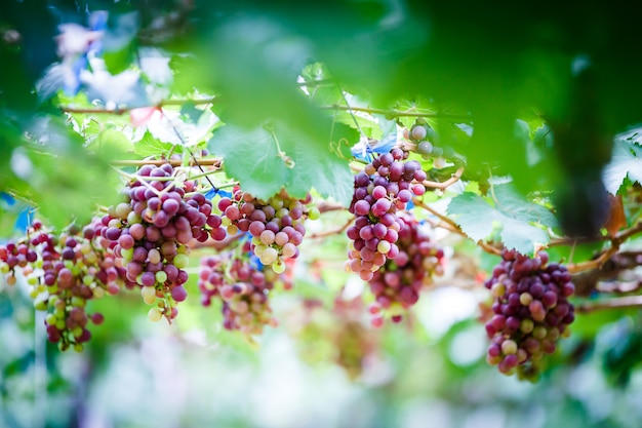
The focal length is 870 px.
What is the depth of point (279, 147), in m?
0.98
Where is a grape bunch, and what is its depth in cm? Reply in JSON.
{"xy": [159, 235], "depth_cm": 98.4}
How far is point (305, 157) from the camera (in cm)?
99.1
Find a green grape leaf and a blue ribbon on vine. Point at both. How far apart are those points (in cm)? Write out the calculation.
Green grape leaf: pixel (282, 162), depth ≈ 98.3 cm
Blue ribbon on vine: pixel (374, 148), depth ≈ 105.2 cm
Gap in the image plane ≈ 11.1 cm
Depth gap = 105.2 - 98.3 = 6.9 cm
Total distance = sqrt(gap in the image plane^2 + depth gap^2) = sqrt(11.1^2 + 6.9^2) = 13.1 cm
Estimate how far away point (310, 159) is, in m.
0.99
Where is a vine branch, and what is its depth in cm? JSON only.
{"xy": [129, 109], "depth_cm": 105.4}
